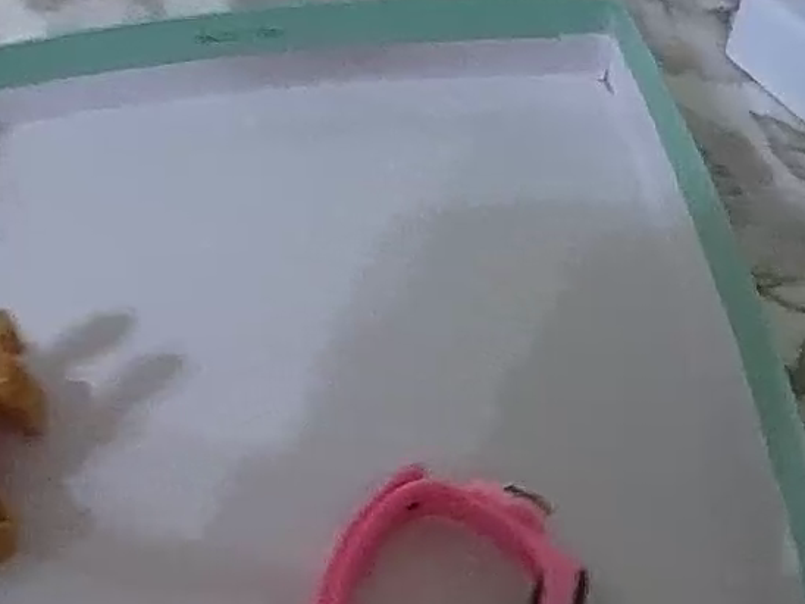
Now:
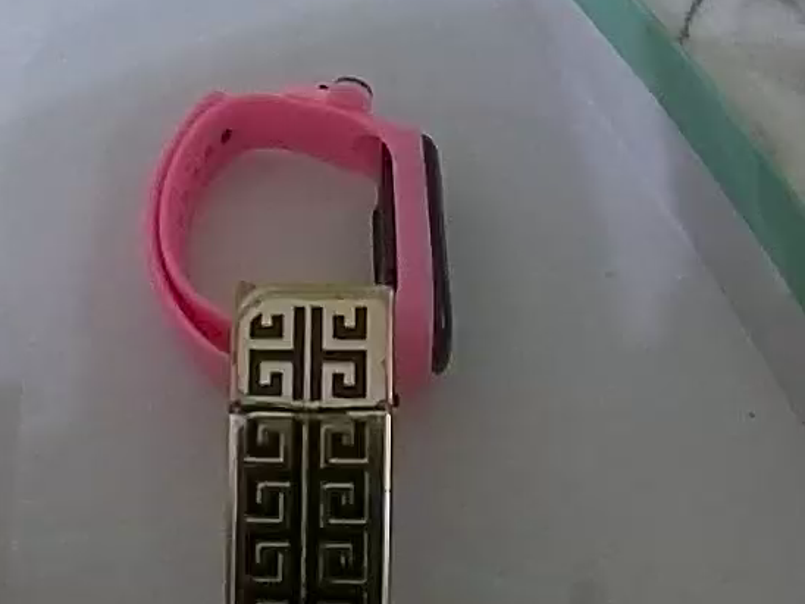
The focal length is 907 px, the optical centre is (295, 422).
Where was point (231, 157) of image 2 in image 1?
[412, 520]
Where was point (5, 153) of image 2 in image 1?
[219, 437]
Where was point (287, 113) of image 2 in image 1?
[470, 508]
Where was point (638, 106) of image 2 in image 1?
[785, 572]
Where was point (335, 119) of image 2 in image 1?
[509, 530]
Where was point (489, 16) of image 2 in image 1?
[691, 421]
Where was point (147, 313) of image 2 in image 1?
out of view
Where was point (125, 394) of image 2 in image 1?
out of view
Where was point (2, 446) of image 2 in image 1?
out of view
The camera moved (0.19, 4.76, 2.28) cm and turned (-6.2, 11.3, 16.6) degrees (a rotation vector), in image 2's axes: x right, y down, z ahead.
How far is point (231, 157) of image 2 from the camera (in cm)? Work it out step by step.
Same point in image 1: (412, 520)
Lens distortion: too large to triangulate
Depth by eye: about 16.5 cm
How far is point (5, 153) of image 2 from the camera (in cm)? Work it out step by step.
Same point in image 1: (219, 437)
Lens distortion: too large to triangulate
Depth by eye: about 17.4 cm
